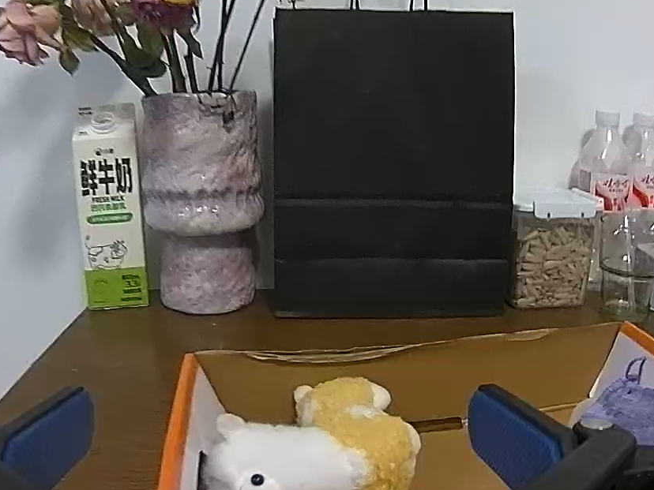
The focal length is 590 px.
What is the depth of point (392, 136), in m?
0.591
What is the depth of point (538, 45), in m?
0.655
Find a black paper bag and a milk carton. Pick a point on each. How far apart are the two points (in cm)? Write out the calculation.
Black paper bag: at (392, 158), depth ≈ 59.7 cm
Milk carton: at (108, 205), depth ≈ 63.9 cm
Offset in the image plane ≈ 31.1 cm
Depth offset = 63.9 − 59.7 = 4.2 cm
Distance = √(offset in the image plane² + depth offset²) = √(31.1² + 4.2²) = 31.4 cm
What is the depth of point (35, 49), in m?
0.482
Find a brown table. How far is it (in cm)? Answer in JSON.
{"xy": [120, 349], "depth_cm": 56.6}
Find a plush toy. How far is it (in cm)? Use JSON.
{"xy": [311, 463], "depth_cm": 29.6}
